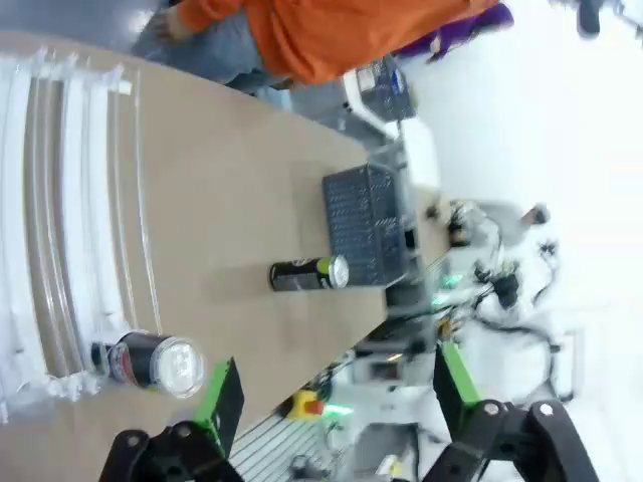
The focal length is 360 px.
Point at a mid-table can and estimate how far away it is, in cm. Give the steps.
Position in the image: (308, 274)
Edges: (268, 275), (347, 272)
Span in the image = √((347 − 268)² + (275 − 272)²) = 79 px
Physical span ≈ 15.0 cm
Distance = focal length × physical span ÷ span in the image = 360 × 15.0 ÷ 79 = 68.4 cm
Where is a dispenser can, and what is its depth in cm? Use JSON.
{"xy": [149, 363], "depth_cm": 27.8}
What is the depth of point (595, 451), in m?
2.490
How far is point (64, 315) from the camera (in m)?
0.317
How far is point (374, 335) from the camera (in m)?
2.927
